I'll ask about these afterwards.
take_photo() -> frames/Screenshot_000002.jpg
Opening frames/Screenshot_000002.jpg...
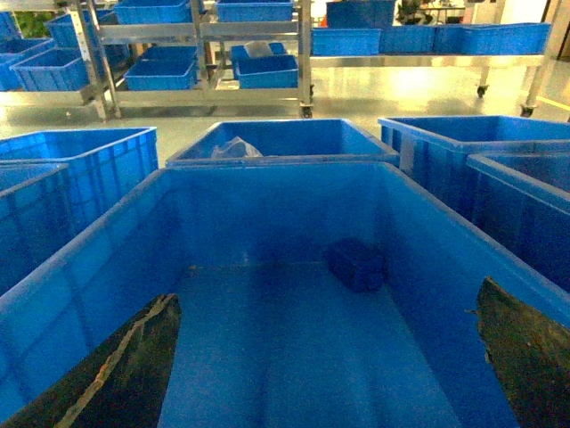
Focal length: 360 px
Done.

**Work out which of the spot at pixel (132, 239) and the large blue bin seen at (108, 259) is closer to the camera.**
The large blue bin seen at (108, 259)

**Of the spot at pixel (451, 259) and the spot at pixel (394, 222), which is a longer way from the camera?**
The spot at pixel (394, 222)

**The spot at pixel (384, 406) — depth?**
Roughly 33.1 cm

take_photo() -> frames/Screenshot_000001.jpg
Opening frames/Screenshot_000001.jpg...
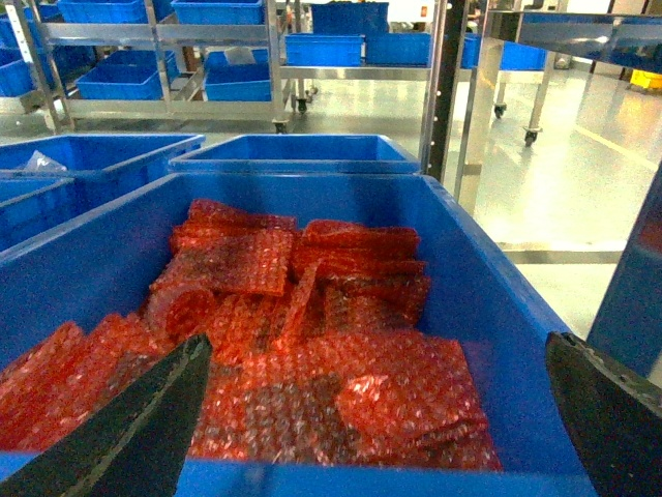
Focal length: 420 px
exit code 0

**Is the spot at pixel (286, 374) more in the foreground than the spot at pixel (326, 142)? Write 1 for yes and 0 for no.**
1

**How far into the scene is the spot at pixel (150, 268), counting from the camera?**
Roughly 45.4 cm

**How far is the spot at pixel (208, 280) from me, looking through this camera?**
Roughly 41.2 cm

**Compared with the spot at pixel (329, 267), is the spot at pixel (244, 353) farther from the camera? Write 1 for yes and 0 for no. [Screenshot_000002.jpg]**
0

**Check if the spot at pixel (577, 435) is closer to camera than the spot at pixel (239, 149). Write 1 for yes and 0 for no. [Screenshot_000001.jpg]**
1

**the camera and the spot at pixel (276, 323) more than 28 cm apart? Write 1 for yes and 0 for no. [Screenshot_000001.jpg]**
1

